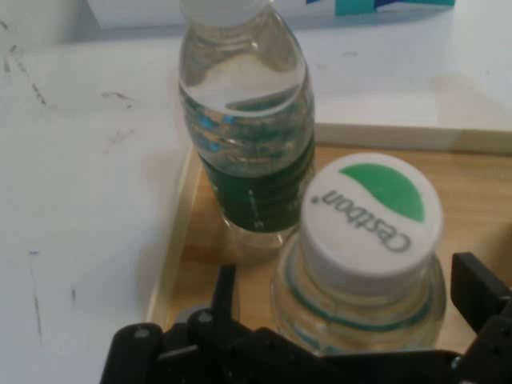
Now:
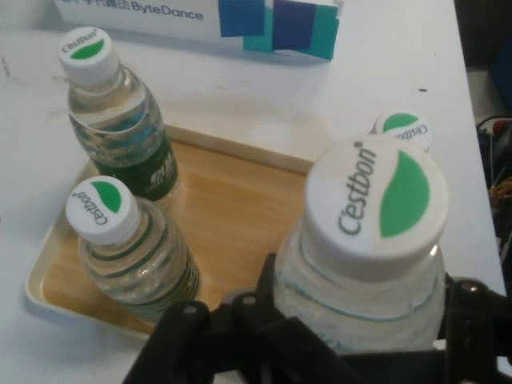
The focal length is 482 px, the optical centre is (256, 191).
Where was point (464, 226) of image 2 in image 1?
out of view
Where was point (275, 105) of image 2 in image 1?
[400, 72]
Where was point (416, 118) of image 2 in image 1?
out of view
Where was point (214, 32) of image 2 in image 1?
[297, 1]
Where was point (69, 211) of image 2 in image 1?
[309, 238]
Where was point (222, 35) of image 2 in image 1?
[308, 2]
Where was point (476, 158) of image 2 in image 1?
out of view
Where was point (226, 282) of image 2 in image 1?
hidden
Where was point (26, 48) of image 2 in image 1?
[62, 67]
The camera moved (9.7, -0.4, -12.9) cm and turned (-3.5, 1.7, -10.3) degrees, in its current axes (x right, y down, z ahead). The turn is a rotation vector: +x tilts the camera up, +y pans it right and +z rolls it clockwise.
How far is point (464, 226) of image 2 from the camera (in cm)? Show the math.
Same point in image 1: out of view, so can't triangulate
Depth ≈ 44.2 cm
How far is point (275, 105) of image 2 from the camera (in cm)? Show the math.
Same point in image 1: (400, 72)
Lens distortion: small
Without the rotation = (400, 72) rotated by (3.5, -1.7, 10.3) degrees = (408, 68)
Shift in x = 408 - 275 = 133 px
Pixels from centre = 408 - 256 = 152 px
Depth = (focal length · move right - pixels from centre · move ahead) / shift = (482 · 9.7 - 152 · (-12.9)) / 133 = (4675.4 - (-1960.8)) / 133 = 6636.2 / 133 = 49.9 cm
